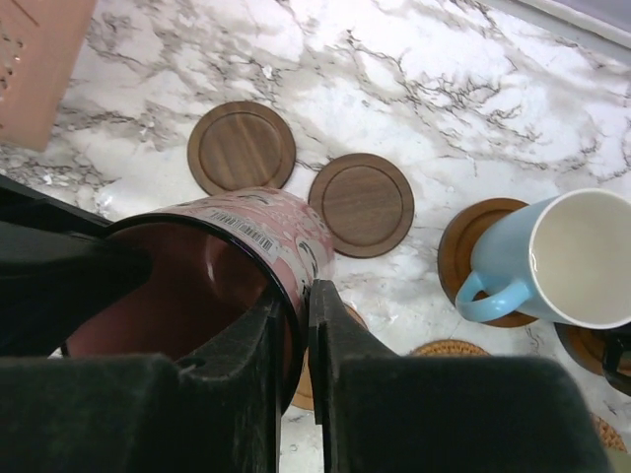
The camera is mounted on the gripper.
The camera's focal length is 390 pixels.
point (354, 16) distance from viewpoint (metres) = 0.352
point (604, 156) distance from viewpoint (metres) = 0.352
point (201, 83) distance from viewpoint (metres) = 0.336
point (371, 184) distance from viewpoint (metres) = 0.329
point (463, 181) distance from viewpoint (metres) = 0.341
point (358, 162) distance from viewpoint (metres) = 0.330
